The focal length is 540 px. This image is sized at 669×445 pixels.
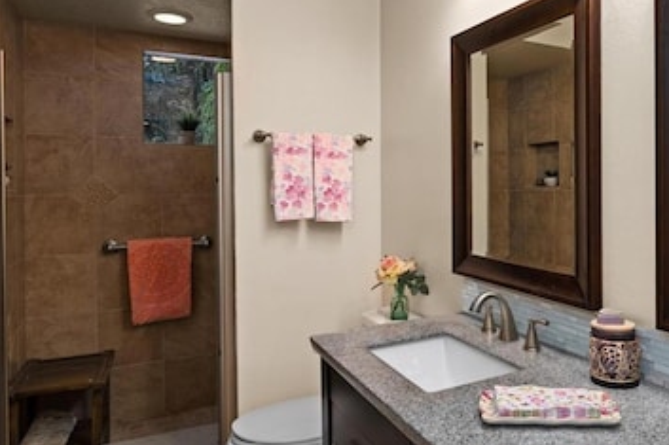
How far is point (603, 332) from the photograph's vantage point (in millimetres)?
1168

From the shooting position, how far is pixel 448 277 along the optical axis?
6.69 feet

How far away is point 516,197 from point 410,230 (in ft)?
2.40

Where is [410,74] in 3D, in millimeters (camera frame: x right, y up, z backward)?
(334, 640, -2254)

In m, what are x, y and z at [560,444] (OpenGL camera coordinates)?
(0.40, -0.39, -0.92)

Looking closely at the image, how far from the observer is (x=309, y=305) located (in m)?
2.52

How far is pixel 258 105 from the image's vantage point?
2376mm

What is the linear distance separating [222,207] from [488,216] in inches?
45.8

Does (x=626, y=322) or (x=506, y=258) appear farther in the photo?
(x=506, y=258)

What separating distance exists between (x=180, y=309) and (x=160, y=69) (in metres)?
1.30

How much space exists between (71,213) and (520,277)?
2348mm

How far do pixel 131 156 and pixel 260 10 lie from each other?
46.1 inches

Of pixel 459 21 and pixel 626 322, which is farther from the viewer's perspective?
pixel 459 21

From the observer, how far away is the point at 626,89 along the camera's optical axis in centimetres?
118

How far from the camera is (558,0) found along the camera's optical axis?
135 centimetres

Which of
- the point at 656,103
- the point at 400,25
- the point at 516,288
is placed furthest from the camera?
the point at 400,25

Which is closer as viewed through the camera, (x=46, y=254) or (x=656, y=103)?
(x=656, y=103)

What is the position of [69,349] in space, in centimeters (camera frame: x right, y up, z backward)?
(-128, -62, -304)

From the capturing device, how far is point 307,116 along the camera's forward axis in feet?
8.03

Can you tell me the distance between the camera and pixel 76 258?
119 inches

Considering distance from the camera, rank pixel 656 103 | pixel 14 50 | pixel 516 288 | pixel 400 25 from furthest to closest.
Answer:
pixel 14 50 > pixel 400 25 > pixel 516 288 > pixel 656 103

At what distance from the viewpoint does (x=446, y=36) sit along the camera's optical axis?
77.2 inches

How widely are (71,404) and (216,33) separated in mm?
1956
